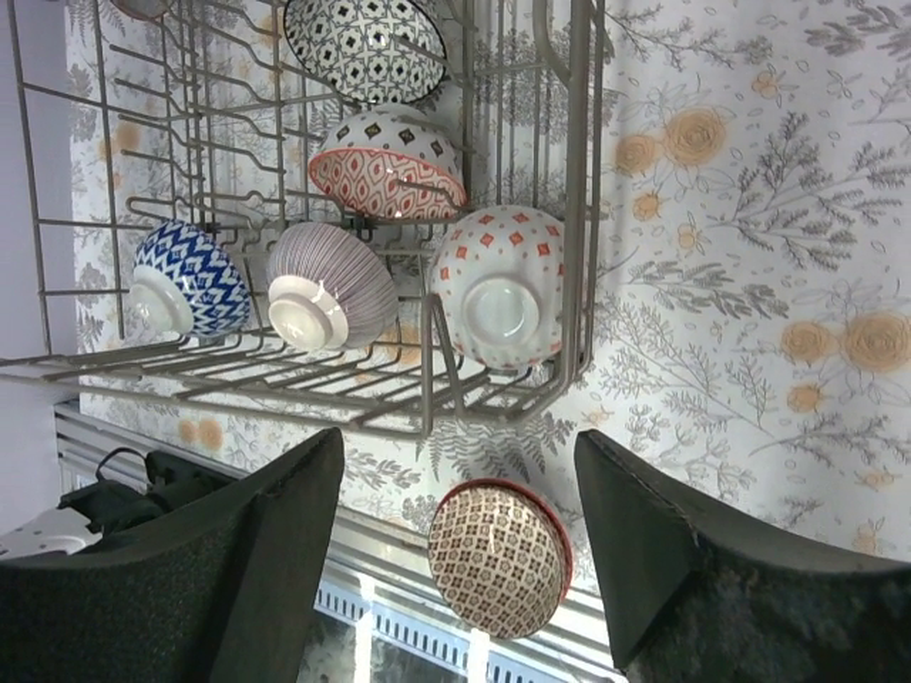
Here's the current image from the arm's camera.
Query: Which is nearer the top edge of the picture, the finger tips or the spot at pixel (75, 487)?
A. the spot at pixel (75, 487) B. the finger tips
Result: B.
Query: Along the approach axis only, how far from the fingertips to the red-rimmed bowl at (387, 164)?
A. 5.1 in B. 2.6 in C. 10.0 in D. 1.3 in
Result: C.
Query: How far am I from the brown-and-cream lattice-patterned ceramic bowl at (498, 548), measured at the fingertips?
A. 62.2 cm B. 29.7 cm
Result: B.
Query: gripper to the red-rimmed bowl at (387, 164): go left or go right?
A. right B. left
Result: B.
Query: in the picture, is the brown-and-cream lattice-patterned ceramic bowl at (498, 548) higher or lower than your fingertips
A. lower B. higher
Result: A.
